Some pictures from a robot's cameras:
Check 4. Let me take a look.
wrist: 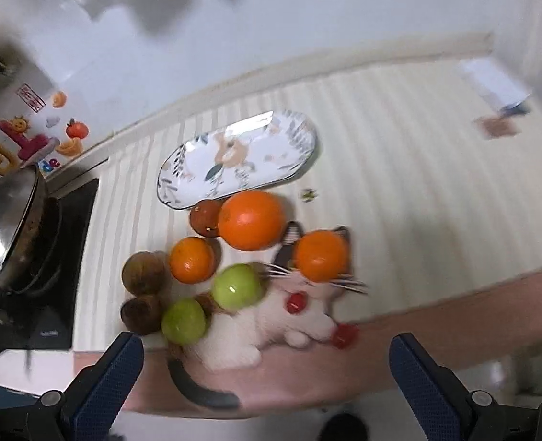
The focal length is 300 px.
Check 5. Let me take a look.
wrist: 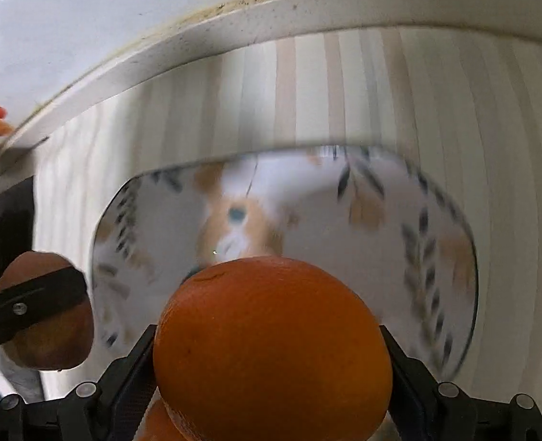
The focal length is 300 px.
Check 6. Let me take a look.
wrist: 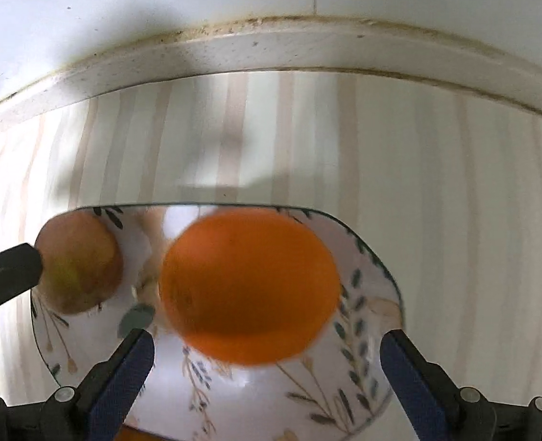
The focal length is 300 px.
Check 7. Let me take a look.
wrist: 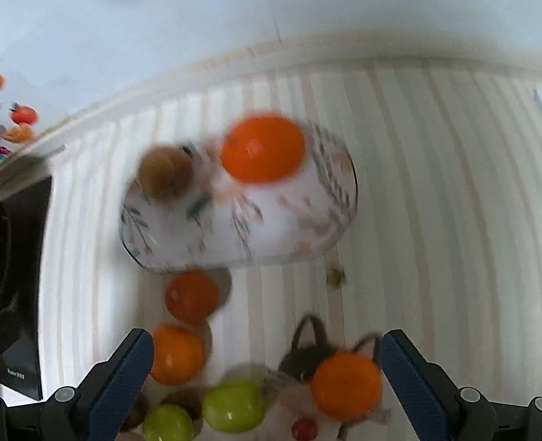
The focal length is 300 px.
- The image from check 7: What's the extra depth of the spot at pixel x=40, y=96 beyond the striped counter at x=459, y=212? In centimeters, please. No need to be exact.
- 6 cm
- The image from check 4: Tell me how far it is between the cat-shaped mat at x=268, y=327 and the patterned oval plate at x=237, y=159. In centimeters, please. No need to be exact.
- 28 cm
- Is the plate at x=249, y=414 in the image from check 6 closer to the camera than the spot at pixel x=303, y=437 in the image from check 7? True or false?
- true
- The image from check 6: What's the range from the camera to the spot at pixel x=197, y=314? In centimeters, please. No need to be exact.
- 11 cm
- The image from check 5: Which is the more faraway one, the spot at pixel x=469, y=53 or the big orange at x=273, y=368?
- the spot at pixel x=469, y=53
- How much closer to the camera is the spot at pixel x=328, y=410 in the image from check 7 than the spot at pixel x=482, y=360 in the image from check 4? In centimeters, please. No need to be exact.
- 4 cm
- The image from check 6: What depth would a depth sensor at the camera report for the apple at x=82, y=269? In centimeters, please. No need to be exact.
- 14 cm
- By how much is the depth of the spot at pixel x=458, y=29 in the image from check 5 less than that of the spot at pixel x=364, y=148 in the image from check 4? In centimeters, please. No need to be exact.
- 29 cm
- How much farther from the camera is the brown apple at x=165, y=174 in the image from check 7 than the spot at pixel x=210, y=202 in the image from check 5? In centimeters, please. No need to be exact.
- 10 cm
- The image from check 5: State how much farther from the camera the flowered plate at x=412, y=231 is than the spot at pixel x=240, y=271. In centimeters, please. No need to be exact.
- 6 cm
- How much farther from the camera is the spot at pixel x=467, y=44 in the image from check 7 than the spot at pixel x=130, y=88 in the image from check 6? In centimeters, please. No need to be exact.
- 8 cm
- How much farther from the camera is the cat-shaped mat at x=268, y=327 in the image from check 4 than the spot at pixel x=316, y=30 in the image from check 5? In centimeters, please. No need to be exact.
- 15 cm
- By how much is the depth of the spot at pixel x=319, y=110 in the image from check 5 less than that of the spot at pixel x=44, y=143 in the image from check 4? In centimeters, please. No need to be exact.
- 38 cm
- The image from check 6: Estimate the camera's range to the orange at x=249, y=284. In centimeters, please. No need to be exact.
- 11 cm
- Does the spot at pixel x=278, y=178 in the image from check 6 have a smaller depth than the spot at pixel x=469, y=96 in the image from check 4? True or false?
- true
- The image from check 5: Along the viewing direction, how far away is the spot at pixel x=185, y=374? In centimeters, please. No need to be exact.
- 7 cm
